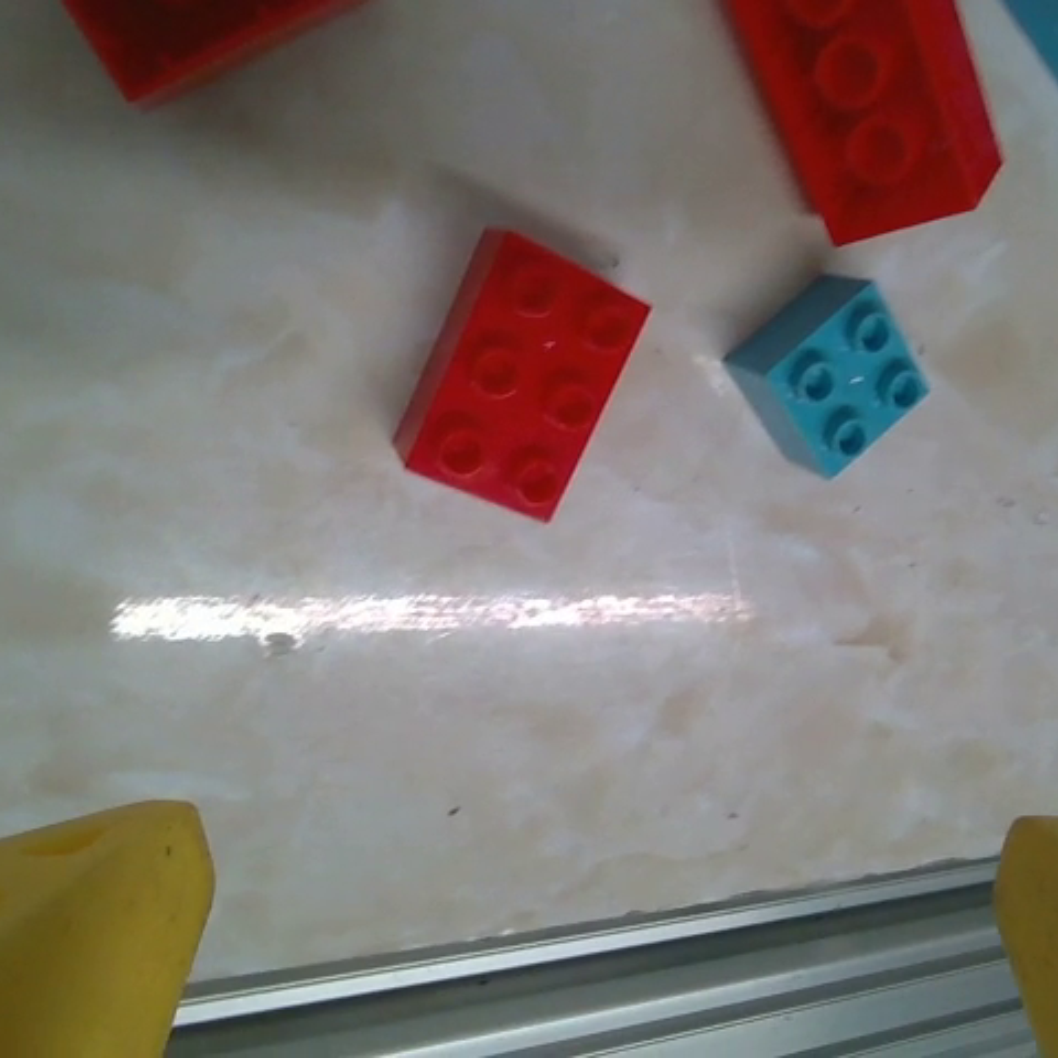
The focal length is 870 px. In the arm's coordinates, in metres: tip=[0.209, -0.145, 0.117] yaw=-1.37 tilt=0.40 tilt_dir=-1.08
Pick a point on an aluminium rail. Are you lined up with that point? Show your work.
Aluminium rail: pixel (679, 959)
Spot straight below the gripper: (419, 540)
Gap right in the image ~ 0.072 m
Gap up in the image ~ -0.149 m
Image right, in the arm's axes = (cos(yaw), sin(yaw)) = (cos(-1.37), sin(-1.37)) = (0.199, -0.980)
Image up, in the arm's axes = (-sin(yaw), cos(yaw)) = (0.980, 0.199)
Move = gap right * image right + gap up * image up = 0.072 * (0.199, -0.980) + (-0.149) * (0.980, 0.199) = (-0.132, -0.100) m
Target = tip + move = (0.209, -0.145) + (-0.132, -0.100) = (0.077, -0.245) m
Length of the move = sqrt((-0.132)**2 + (-0.100)**2) = 0.166 m
Lined up (within 0.02 m)? 0.166 >= 0.02, so no
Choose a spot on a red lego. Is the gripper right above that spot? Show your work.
Red lego: pixel (521, 371)
Spot straight below the gripper: (419, 540)
Gap right in the image ~ 0.017 m
Gap up in the image ~ 0.038 m
Image right, in the arm's axes = (cos(yaw), sin(yaw)) = (cos(-1.37), sin(-1.37)) = (0.199, -0.980)
Image up, in the arm's axes = (-sin(yaw), cos(yaw)) = (0.980, 0.199)
Move = gap right * image right + gap up * image up = 0.017 * (0.199, -0.980) + 0.038 * (0.980, 0.199) = (0.041, -0.009) m
Target = tip + move = (0.209, -0.145) + (0.041, -0.009) = (0.250, -0.154) m
Length of the move = sqrt(0.041**2 + (-0.009)**2) = 0.042 m
Lined up (within 0.02 m)? 0.042 >= 0.02, so no
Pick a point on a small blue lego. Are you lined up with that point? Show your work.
Small blue lego: pixel (829, 375)
Spot straight below the gripper: (419, 540)
Gap right in the image ~ 0.083 m
Gap up in the image ~ 0.034 m
Image right, in the arm's axes = (cos(yaw), sin(yaw)) = (cos(-1.37), sin(-1.37)) = (0.199, -0.980)
Image up, in the arm's axes = (-sin(yaw), cos(yaw)) = (0.980, 0.199)
Move = gap right * image right + gap up * image up = 0.083 * (0.199, -0.980) + 0.034 * (0.980, 0.199) = (0.050, -0.075) m
Target = tip + move = (0.209, -0.145) + (0.050, -0.075) = (0.259, -0.220) m
Length of the move = sqrt(0.050**2 + (-0.075)**2) = 0.090 m
Lined up (within 0.02 m)? 0.090 >= 0.02, so no
